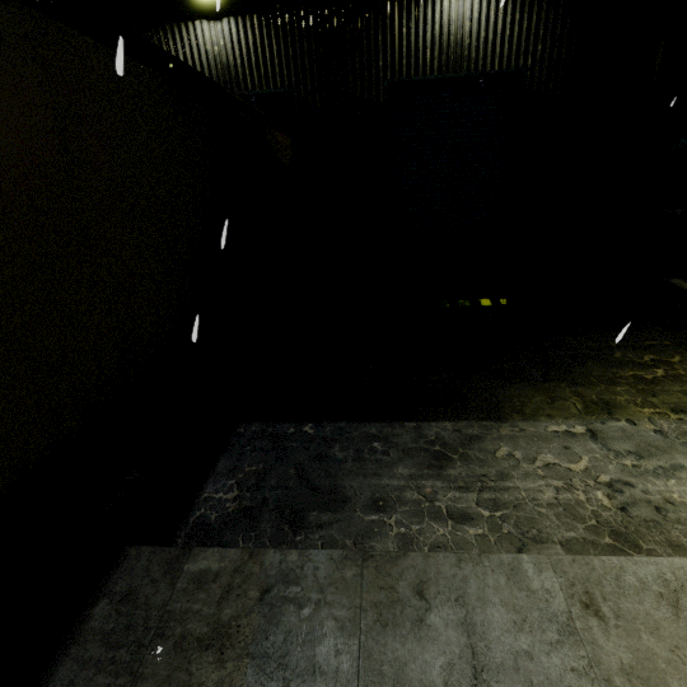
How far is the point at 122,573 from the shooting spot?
286 cm

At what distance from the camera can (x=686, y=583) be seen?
253cm

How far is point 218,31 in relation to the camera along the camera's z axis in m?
8.65

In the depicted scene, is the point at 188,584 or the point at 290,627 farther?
the point at 188,584

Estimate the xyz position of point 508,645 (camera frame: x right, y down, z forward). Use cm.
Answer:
(93, 171, 229)

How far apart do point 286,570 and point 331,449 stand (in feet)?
6.64

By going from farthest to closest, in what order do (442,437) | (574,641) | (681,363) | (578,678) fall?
(681,363) > (442,437) > (574,641) > (578,678)

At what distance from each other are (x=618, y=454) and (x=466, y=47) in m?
8.40

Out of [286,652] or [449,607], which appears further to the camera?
[449,607]

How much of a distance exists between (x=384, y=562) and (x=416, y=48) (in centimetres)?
965

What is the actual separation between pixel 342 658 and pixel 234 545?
5.35ft

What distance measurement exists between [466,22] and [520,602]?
1004 centimetres

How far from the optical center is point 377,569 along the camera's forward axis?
2.76 metres

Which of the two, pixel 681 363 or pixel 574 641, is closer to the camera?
pixel 574 641

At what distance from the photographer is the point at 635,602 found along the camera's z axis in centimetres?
245

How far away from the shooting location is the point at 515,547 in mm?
3405

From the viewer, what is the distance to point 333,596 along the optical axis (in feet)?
8.57

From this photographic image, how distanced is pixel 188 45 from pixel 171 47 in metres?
0.41

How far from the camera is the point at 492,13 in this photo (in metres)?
8.16

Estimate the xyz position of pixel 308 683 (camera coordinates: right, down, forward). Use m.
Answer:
(-0.19, 1.84, 2.20)

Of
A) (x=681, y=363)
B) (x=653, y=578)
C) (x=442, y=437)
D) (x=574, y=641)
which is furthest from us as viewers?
(x=681, y=363)

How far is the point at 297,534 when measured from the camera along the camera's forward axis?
12.0 feet

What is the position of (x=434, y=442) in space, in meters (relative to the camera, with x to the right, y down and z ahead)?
(1.07, 1.17, 4.79)
